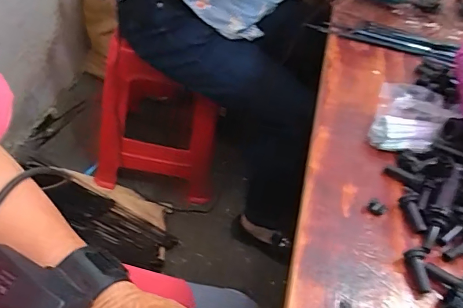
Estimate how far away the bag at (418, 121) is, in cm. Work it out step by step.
Edges: (373, 116), (457, 116)
True size ≈ 9.6 cm
Size in pixels = 457 − 373 = 84 px
Focal length ≈ 420 px
Depth = focal length × true size / size in pixels = 420 × 9.6 / 84 = 48.0 cm
